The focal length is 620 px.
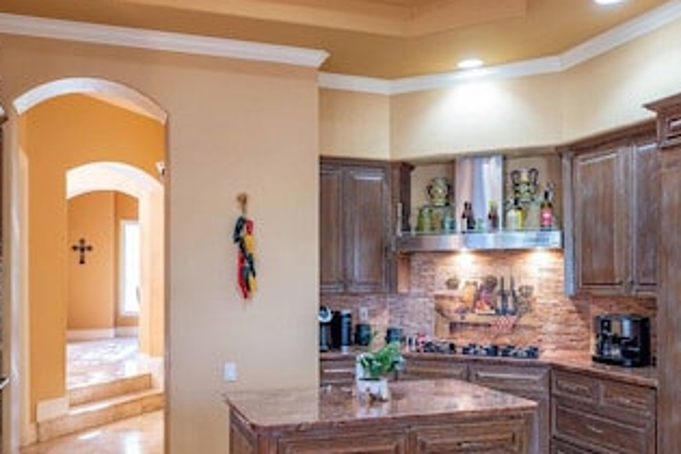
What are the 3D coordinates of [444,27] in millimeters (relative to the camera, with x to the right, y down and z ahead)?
(663, -1271, 4247)

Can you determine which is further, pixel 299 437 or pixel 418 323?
pixel 418 323

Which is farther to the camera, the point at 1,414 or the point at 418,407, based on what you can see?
the point at 1,414

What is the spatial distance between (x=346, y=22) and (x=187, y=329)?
7.34 feet

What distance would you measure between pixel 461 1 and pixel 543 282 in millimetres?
2141

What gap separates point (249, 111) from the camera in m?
4.38

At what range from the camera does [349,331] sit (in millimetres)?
5108

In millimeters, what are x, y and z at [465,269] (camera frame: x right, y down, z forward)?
(1022, 365, 5167)

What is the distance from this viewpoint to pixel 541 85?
16.1 ft

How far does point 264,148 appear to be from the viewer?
14.4 feet

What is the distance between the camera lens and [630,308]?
4388mm

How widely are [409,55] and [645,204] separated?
6.23 ft

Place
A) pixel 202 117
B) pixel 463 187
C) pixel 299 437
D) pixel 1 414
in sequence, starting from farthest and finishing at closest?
pixel 463 187
pixel 202 117
pixel 1 414
pixel 299 437

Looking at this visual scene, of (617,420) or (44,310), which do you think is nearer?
(617,420)

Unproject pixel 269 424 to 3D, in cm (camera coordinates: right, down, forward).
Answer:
(-28, 76, 232)

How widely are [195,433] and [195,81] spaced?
2.35 meters

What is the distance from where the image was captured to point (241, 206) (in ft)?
14.0

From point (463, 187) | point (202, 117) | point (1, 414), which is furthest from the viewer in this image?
point (463, 187)

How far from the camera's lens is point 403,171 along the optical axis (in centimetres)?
529

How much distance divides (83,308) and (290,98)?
337 inches

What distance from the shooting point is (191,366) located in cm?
402

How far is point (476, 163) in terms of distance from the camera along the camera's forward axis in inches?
199

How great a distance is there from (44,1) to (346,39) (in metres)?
1.86
